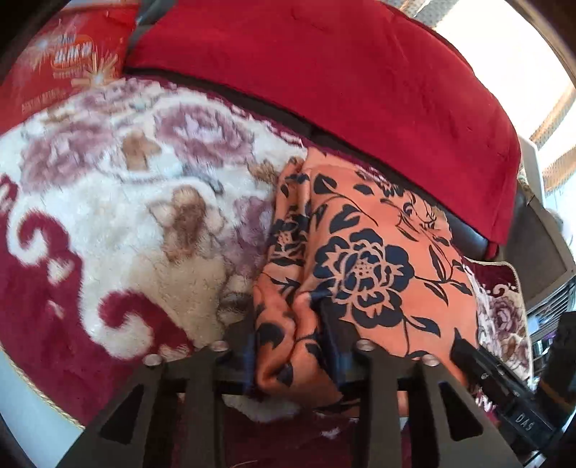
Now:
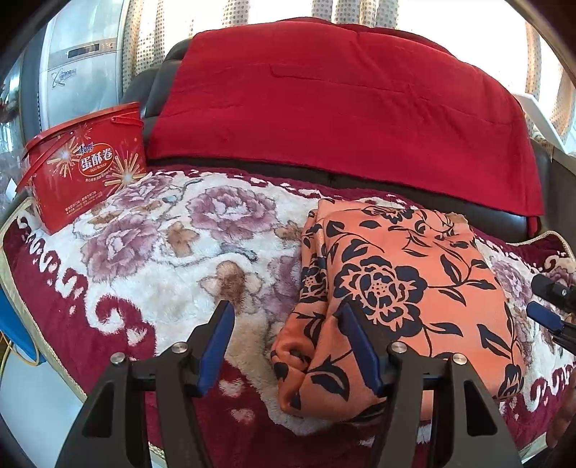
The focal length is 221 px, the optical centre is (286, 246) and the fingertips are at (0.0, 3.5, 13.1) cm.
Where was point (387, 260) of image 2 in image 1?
[379, 236]
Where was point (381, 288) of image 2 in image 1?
[365, 269]
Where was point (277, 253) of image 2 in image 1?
[246, 192]
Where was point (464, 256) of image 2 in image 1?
[446, 254]
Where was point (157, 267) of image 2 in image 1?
[100, 179]
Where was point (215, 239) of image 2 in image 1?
[179, 158]
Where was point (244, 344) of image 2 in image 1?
[194, 298]
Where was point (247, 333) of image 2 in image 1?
[198, 283]
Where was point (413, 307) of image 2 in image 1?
[395, 296]
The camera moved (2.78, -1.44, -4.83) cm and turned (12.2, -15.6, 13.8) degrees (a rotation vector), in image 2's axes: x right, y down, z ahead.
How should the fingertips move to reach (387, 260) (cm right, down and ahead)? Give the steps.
Same point in image 1: (379, 236)
Lens distortion: small
Without the rotation = (379, 236) rotated by (-12.2, 15.6, -13.8) degrees = (461, 251)
Shift in x = 461 − 387 = 74 px
Pixels from centre = 461 − 286 = 175 px
Depth = (focal length × move right − pixels from centre × move ahead) ÷ shift = (221 × 2.78 − 175 × (-4.83)) ÷ 74 = (614.38 − (-845.25)) ÷ 74 = 1459.63 ÷ 74 = 19.7 cm
Right of the camera ≈ 9.7 cm
Down from the camera ≈ 1.4 cm
Offset = (right, down, depth) − fingertips = (9.7, 1.4, 19.7) − (0.0, 3.5, 13.1) = (9.7, -2.1, 6.6) cm
Is that point where the fingertips would close? no
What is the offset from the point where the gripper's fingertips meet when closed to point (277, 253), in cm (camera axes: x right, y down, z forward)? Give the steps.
Same point in image 1: (246, 192)
Lens distortion: small
Without the rotation = (246, 192) rotated by (-12.2, 15.6, -13.8) degrees = (301, 244)
Shift in x = 301 − 277 = 24 px
Pixels from centre = 301 − 286 = 15 px
Depth = (focal length × move right − pixels from centre × move ahead) ÷ shift = (221 × 2.78 − 15 × (-4.83)) ÷ 24 = (614.38 − (-72.45)) ÷ 24 = 686.83 ÷ 24 = 28.6 cm
Right of the camera = (x − centre x) × depth ÷ focal length = (277 − 286) × 28.6 ÷ 221 = -1.2 cm
Down from the camera = (y − centre y) × depth ÷ focal length = (253 − 246) × 28.6 ÷ 221 = 0.9 cm
Offset = (right, down, depth) − fingertips = (-1.2, 0.9, 28.6) − (0.0, 3.5, 13.1) = (-1.2, -2.6, 15.5) cm
Is that point where the fingertips would close? no
